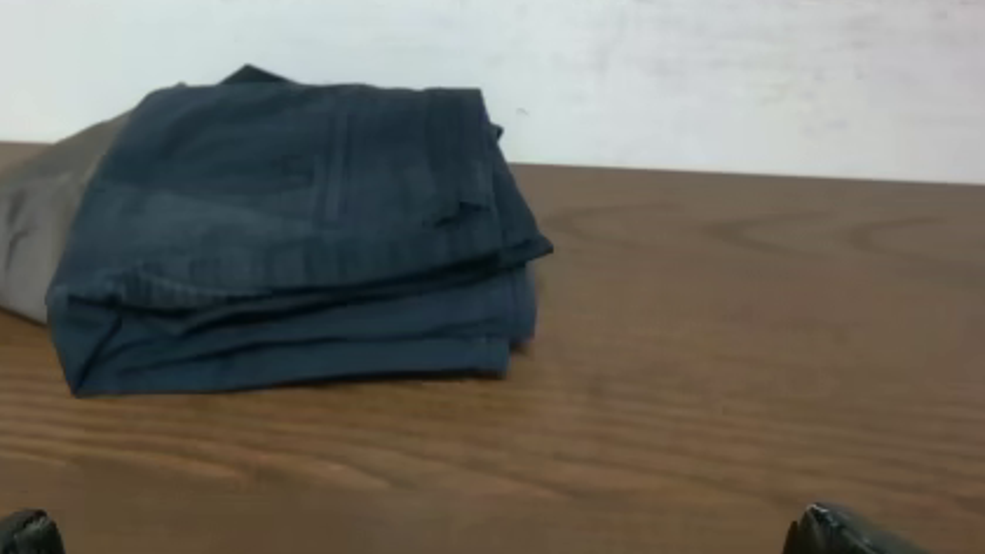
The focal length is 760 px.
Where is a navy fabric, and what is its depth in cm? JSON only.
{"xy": [306, 240], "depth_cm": 38.7}
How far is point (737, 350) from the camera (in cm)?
40.7
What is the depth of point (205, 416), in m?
0.35
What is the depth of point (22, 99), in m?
0.60
